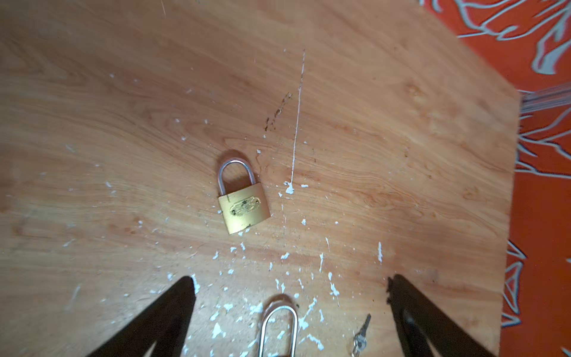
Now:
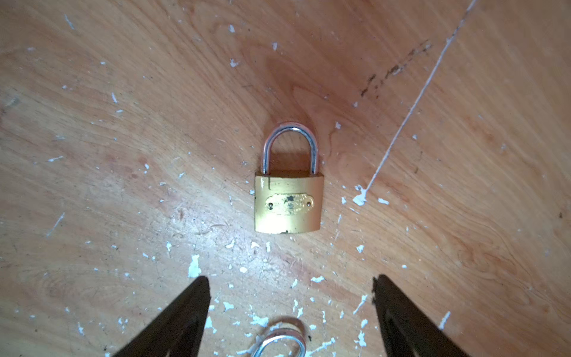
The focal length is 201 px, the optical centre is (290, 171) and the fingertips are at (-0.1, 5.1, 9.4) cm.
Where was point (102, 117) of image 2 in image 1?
[102, 199]
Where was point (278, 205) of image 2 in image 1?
[238, 209]
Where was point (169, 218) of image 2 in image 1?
[165, 254]
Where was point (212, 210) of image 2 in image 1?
[195, 235]
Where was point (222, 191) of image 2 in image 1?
[198, 219]
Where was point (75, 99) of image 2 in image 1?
[79, 195]
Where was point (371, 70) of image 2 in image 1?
[265, 116]
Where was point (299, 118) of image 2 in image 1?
[233, 155]
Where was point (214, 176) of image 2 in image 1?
[190, 211]
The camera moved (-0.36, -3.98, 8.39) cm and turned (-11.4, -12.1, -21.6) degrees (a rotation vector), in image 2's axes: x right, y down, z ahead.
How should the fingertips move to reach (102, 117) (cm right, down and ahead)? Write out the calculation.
Same point in image 1: (102, 199)
Lens distortion: small
Without the rotation = (102, 199) rotated by (11.4, 12.1, 21.6) degrees = (175, 104)
Parallax in x = 175 − 102 = 73 px
Pixels from centre = 175 − 290 = -115 px
Depth = (focal length × move right − pixels from centre × move ahead) / parallax = (201 × (-0.36) − (-115) × 8.39) / 73 = (-72.36 − (-964.85)) / 73 = 892.49 / 73 = 12.2 cm
Right of the camera ≈ -11.5 cm
Down from the camera ≈ -3.1 cm
Offset = (right, down, depth) − fingertips = (-11.5, -3.1, 12.2) − (-0.1, 5.1, 9.4) = (-11.4, -8.2, 2.8) cm
Between the fingers? no
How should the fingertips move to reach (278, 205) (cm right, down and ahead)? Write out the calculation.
Same point in image 1: (238, 209)
Lens distortion: small
Without the rotation = (238, 209) rotated by (11.4, 12.1, 21.6) degrees = (279, 156)
Parallax in y = 156 − 205 = -49 px
Pixels from centre = 156 − 171 = -15 px
Depth = (focal length × move down − pixels from centre × move ahead) / parallax = (201 × (-3.98) − (-15) × 8.39) / (-49) = (-799.98 − (-125.85)) / (-49) = -674.13 / (-49) = 13.8 cm
Right of the camera = (x − centre x) × depth / focal length = (278 − 290) × 13.8 / 201 = -0.8 cm
Down from the camera = (y − centre y) × depth / focal length = (205 − 171) × 13.8 / 201 = 2.3 cm
Offset = (right, down, depth) − fingertips = (-0.8, 2.3, 13.8) − (-0.1, 5.1, 9.4) = (-0.7, -2.8, 4.4) cm
Between the fingers? no
